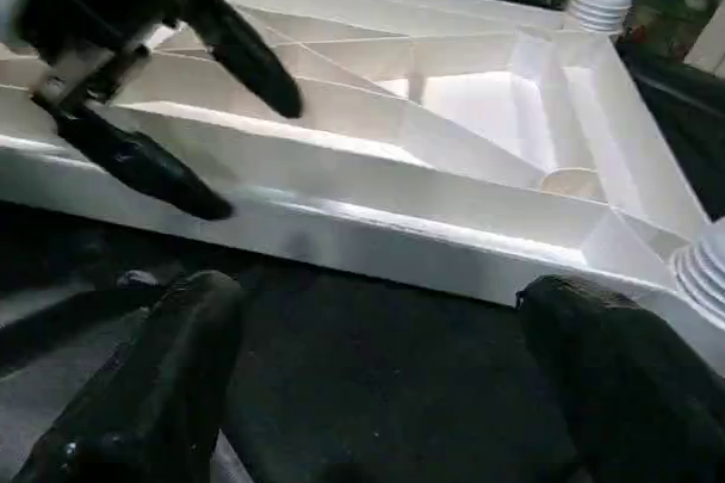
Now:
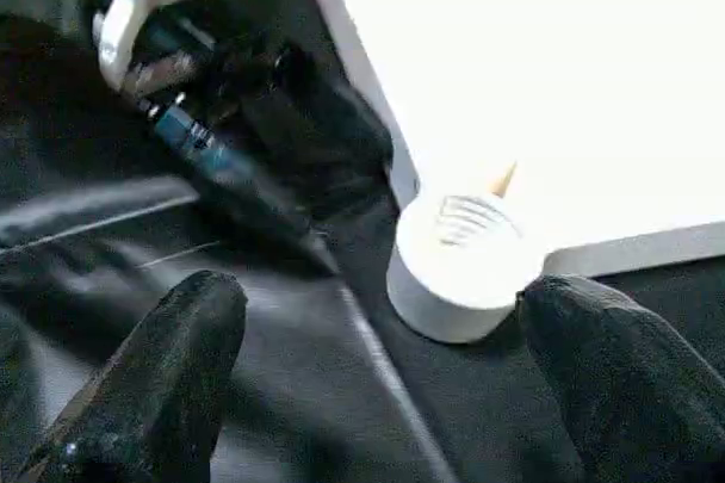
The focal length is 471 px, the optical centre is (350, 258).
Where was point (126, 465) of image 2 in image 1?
on the gripper
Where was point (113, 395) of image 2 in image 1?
on the gripper
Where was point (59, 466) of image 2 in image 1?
on the gripper
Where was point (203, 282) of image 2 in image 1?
on the gripper
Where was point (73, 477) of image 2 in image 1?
on the gripper
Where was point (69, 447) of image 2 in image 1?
on the gripper
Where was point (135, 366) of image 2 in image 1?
on the gripper
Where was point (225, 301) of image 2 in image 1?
on the gripper
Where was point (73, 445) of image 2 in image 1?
on the gripper
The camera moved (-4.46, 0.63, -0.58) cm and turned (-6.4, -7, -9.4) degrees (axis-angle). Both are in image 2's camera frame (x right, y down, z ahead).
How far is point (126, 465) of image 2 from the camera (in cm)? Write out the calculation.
Match in image 1: it moves with the camera, so can't triangulate
Depth ≈ 5.9 cm
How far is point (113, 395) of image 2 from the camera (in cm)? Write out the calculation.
Match in image 1: it moves with the camera, so can't triangulate
Depth ≈ 6.4 cm
